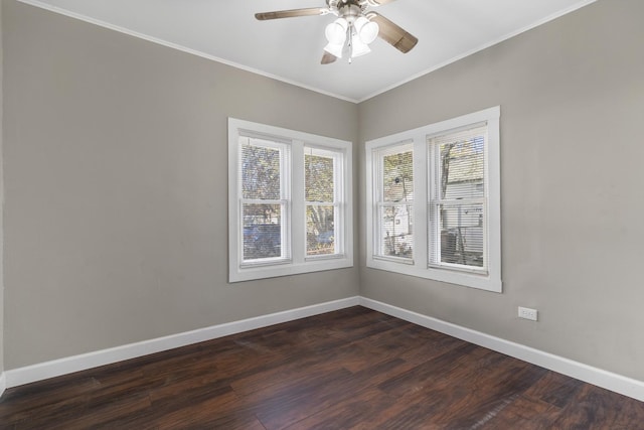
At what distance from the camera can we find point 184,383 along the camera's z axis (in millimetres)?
2320

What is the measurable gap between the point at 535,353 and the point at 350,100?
345cm

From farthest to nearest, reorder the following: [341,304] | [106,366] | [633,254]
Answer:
[341,304]
[106,366]
[633,254]

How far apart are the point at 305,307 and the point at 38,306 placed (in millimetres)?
2434

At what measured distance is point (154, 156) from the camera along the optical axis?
9.30 feet

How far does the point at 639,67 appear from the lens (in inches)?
83.7

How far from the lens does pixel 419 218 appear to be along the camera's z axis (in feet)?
11.6

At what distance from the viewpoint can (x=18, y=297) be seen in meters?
2.29

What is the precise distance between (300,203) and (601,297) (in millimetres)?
2816

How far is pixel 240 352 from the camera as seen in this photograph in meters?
2.82

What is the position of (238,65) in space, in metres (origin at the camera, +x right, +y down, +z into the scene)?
(-0.87, -1.56, 3.29)

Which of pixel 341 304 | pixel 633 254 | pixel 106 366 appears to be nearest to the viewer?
pixel 633 254

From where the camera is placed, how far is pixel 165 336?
2.87 meters

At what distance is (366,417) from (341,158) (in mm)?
3044

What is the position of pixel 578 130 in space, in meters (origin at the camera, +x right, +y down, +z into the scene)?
(1.94, -0.64, 2.38)

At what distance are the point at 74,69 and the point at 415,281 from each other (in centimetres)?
375

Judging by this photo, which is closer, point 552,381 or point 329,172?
point 552,381

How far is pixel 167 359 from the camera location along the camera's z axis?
2697mm

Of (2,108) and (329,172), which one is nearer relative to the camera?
(2,108)

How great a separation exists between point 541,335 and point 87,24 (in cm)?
447

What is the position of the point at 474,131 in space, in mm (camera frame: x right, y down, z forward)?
(1504, -824, 3096)

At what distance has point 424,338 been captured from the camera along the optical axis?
10.2 ft

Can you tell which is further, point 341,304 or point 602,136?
point 341,304
